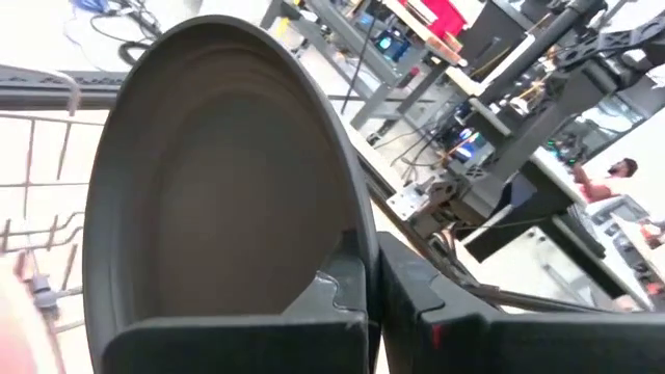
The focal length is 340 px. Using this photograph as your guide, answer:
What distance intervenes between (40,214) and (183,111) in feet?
0.714

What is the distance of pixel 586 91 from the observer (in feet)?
1.634

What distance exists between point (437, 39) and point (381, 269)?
2.599 meters

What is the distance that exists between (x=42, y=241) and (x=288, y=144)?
0.860 feet

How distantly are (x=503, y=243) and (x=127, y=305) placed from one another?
1149mm

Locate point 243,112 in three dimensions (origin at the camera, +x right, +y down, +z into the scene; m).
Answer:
(-0.040, -0.034, 0.149)

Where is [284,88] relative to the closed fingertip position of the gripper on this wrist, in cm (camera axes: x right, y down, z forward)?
(-3.0, -5.9, 2.2)

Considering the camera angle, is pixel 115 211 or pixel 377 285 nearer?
pixel 377 285

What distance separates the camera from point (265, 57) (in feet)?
0.431

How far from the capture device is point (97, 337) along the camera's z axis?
0.549ft

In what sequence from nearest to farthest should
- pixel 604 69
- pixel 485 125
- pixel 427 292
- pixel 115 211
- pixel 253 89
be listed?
1. pixel 427 292
2. pixel 253 89
3. pixel 115 211
4. pixel 604 69
5. pixel 485 125

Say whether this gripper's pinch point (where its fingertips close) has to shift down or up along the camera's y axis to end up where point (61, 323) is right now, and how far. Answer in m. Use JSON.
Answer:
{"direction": "down", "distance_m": 0.078}

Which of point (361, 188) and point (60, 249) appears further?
point (60, 249)

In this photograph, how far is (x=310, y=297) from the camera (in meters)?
0.064

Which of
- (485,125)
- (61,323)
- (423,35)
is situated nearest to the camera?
(61,323)

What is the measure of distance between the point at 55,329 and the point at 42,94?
26.4 centimetres

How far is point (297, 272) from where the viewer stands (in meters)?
0.137

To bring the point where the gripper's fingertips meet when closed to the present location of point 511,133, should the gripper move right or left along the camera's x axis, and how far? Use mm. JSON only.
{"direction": "right", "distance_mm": 280}

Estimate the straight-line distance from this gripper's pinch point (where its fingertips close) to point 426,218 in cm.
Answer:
53.0

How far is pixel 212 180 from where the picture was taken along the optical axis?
0.164m

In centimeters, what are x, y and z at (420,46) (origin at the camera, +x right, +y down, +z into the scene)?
(57.7, -97.9, 227.2)

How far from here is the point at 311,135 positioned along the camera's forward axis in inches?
4.99

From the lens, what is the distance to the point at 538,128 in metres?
0.523

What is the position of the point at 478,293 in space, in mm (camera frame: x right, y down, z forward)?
(268, 193, 626)

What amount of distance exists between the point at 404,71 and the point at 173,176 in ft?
7.862

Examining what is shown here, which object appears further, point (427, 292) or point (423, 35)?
point (423, 35)

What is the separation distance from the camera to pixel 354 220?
0.089m
